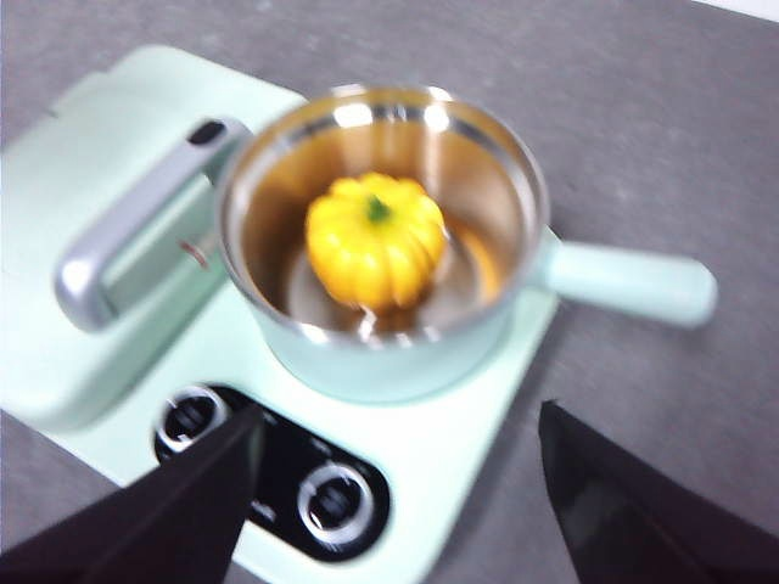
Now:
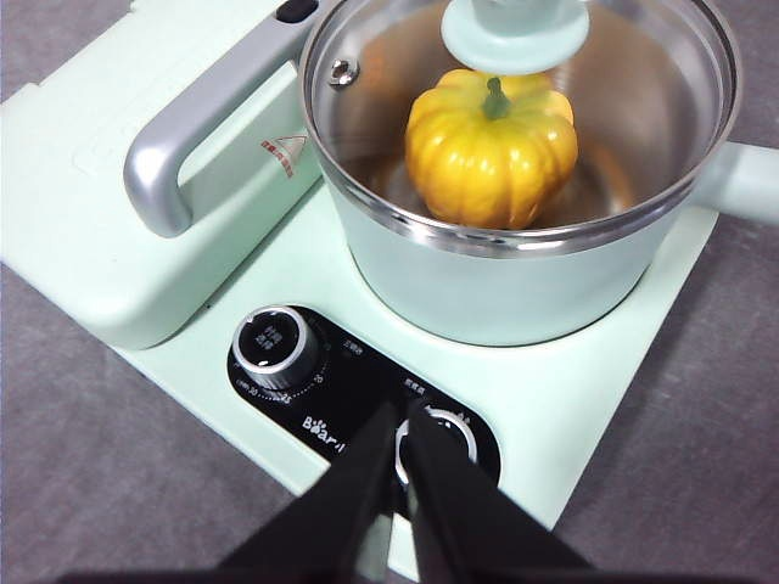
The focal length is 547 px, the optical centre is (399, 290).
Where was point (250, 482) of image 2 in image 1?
hidden
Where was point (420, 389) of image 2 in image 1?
[323, 449]
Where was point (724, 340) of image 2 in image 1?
[577, 380]
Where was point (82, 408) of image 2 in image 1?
[12, 489]
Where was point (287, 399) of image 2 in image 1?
hidden
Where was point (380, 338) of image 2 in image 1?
[290, 407]
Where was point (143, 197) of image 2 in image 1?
[70, 303]
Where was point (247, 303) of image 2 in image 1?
[168, 383]
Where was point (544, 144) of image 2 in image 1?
[415, 241]
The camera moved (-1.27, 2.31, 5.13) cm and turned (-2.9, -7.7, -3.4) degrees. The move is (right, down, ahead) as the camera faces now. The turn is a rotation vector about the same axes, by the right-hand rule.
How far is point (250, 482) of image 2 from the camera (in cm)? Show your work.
Match in image 1: hidden, so can't triangulate
Depth ~ 28.5 cm
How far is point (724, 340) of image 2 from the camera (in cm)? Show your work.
Match in image 1: (577, 380)
Lens distortion: small
Without the rotation = (577, 380) rotated by (2.9, 7.7, 3.4) degrees = (655, 369)
Parallax in x = 655 - 724 = -69 px
Pixels from centre = 655 - 399 = 256 px
Depth = (focal length * move right - pixels from centre * move ahead) / parallax = (547 * (-1.27) - 256 * 5.13) / (-69) = (-694.69 - 1313.28) / (-69) = -2007.97 / (-69) = 29.1 cm
